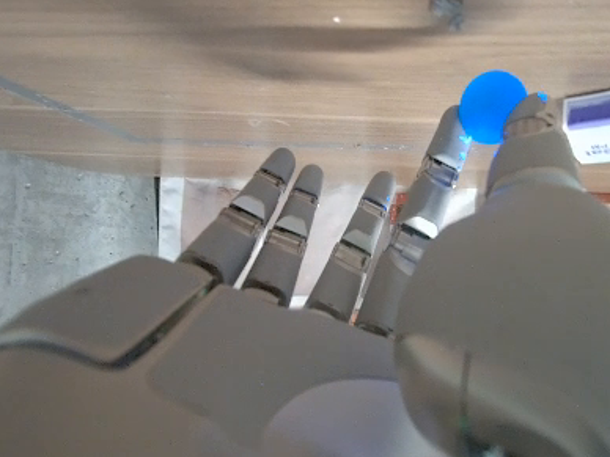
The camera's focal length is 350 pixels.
Q: Between the spot at pixel 470,32 and the spot at pixel 186,22, how far is it, in inches?
A: ~4.8 inches
Q: Next: the spot at pixel 8,82 or the spot at pixel 466,192, which is closer to the camera?
A: the spot at pixel 8,82
Q: Are the camera and the spot at pixel 470,32 separated by more than 10 inches? Write 1 for yes and 0 for no.
A: 0
Q: Is the spot at pixel 110,206 nearer to the point the photo was taken from than the spot at pixel 24,107? Write 1 for yes and 0 for no.
A: 0
Q: Estimate depth: the spot at pixel 335,87. (Unit: inches)
A: ~8.3 inches
